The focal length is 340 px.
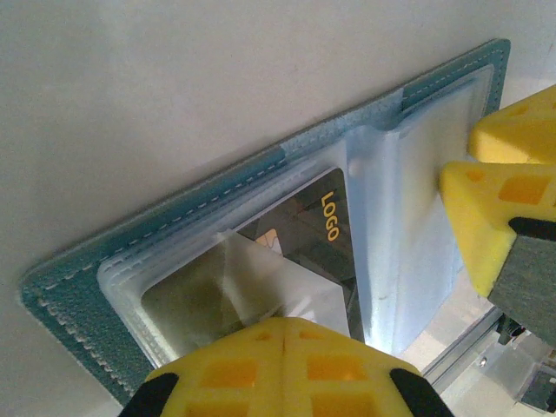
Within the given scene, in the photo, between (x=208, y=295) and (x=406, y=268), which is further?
(x=406, y=268)

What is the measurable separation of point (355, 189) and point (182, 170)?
0.05 metres

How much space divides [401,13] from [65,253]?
0.10 meters

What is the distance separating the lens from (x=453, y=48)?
4.16 inches

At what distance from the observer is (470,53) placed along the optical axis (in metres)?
0.11

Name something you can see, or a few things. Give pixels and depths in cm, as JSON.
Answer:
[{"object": "dark card", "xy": [321, 234], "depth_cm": 8.8}, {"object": "card holder", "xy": [200, 207], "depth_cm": 7.1}]

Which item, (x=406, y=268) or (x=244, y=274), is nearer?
(x=244, y=274)

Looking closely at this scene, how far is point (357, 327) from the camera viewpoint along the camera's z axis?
0.387 ft

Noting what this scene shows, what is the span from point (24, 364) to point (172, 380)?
3.1 cm

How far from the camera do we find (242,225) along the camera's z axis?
0.236 ft

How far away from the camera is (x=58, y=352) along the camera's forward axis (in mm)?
69

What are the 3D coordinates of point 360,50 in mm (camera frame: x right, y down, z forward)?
(20, -39, 84)

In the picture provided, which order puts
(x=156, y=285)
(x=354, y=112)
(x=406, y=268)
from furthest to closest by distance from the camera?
1. (x=406, y=268)
2. (x=354, y=112)
3. (x=156, y=285)

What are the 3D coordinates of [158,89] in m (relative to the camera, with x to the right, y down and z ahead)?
(-0.021, -0.021, 0.060)

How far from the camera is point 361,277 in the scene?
0.11m

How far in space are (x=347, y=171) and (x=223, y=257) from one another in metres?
0.04

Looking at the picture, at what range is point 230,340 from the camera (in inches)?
3.03

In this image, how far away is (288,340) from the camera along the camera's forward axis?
3.00 inches
